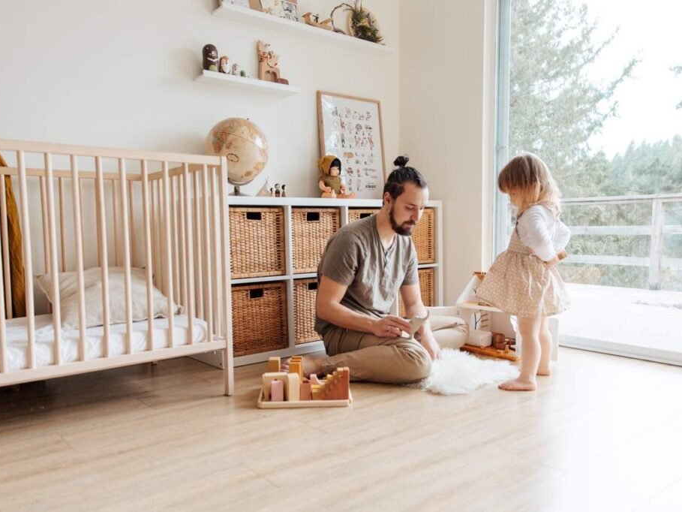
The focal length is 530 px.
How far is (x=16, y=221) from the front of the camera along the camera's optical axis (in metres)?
2.05

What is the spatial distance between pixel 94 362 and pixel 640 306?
91.2 inches

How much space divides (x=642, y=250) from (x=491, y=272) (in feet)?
2.80

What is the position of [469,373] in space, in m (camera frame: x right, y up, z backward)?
(0.48, -0.44, -1.98)

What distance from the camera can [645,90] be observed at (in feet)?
7.93

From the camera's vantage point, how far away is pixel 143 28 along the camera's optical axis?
2428 mm

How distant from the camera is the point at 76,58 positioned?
2257 millimetres

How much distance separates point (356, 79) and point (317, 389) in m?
2.11

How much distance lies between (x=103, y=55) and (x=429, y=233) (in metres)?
1.87

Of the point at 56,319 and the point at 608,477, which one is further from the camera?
the point at 56,319

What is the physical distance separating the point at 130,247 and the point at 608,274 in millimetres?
2237

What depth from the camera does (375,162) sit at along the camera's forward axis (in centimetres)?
324

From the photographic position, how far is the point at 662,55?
2.36 m

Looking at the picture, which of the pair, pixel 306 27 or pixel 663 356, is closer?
pixel 663 356

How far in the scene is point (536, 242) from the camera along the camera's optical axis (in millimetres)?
1917

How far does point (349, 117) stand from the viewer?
10.3ft

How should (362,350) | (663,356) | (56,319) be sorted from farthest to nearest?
1. (663,356)
2. (362,350)
3. (56,319)

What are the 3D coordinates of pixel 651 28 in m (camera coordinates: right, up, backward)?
(1.38, 1.01, -2.40)

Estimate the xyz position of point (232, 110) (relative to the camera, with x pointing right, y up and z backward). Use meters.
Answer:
(-0.56, 0.75, -2.71)

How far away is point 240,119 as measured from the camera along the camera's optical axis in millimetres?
2459

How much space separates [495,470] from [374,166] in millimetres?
2258

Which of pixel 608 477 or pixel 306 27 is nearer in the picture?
pixel 608 477

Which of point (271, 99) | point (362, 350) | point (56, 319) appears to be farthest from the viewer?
point (271, 99)
